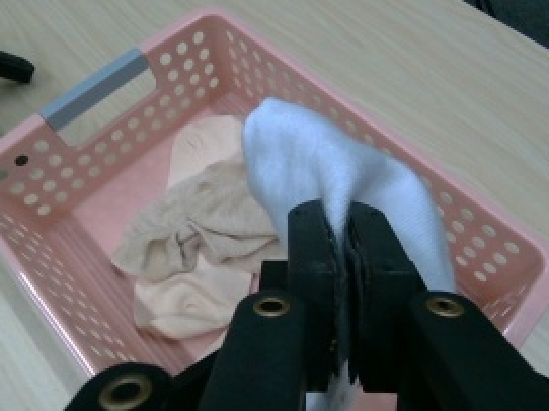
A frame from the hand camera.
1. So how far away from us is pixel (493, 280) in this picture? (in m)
0.27 m.
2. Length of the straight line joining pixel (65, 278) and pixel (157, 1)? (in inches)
12 in.
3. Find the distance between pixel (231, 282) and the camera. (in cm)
31 cm.
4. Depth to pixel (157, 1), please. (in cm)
46 cm.
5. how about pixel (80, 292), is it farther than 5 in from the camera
Yes.
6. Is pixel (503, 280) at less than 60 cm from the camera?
Yes.
